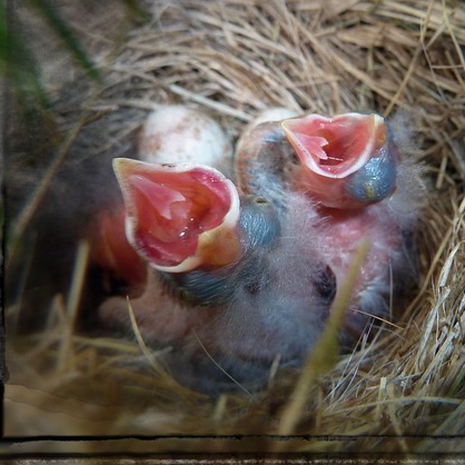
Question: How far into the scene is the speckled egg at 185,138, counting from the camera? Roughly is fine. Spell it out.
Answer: four inches

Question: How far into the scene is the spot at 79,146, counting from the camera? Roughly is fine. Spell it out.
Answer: four inches

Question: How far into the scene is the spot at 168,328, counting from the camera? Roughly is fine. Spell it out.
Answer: four inches

